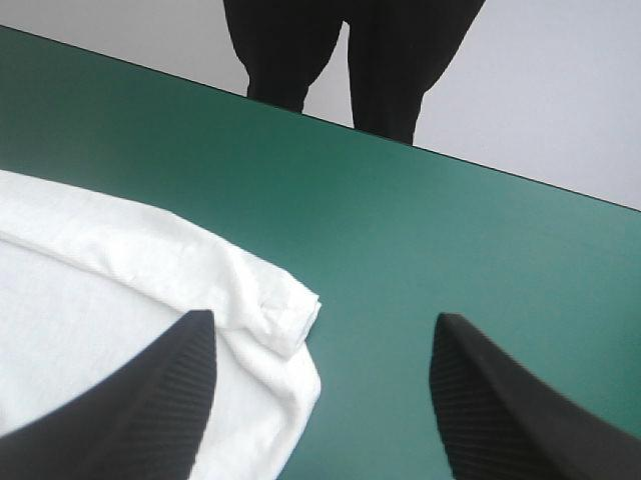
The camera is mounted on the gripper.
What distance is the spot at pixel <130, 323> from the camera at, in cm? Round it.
37 cm or so.
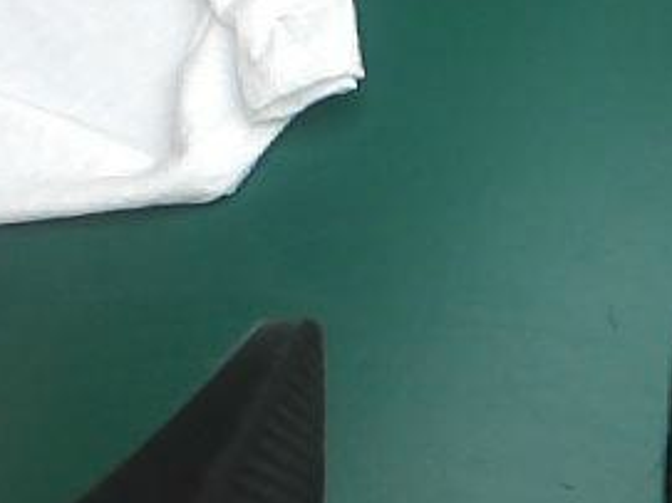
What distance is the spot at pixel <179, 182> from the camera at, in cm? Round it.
51 cm or so.
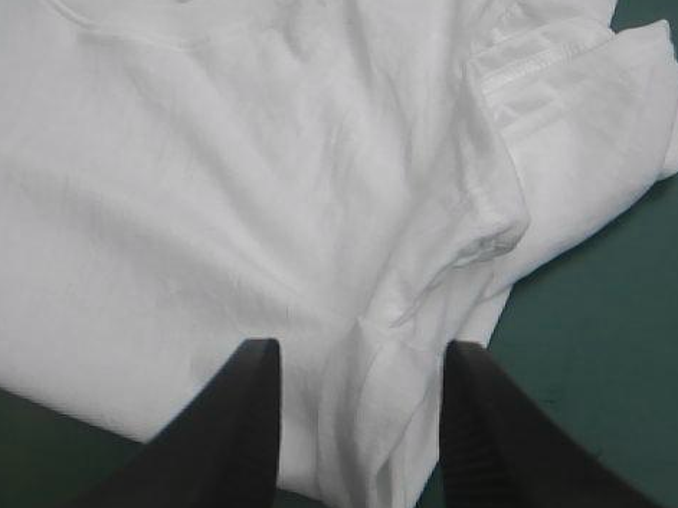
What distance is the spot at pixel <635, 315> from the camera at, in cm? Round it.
28 cm or so.
